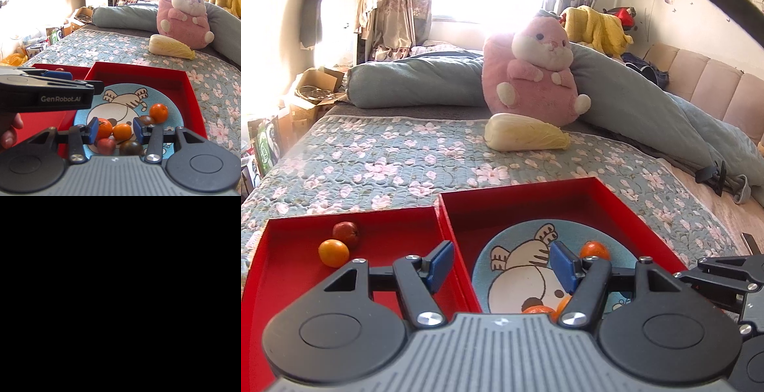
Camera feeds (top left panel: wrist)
- Euclidean the spot at (176, 44)–the dark tomato at (130, 148) (cm): 42.8
- the cartoon plate at (175, 111) depth (from camera) (cm): 24.7
- the small yellow-orange fruit at (122, 131) → the pink plush toy at (184, 15) length (cm): 59.3
- the dark tomato at (130, 148) vs the small yellow-orange fruit at (122, 131) farther: small yellow-orange fruit
- the spot at (6, 84) camera range (cm): 5.9
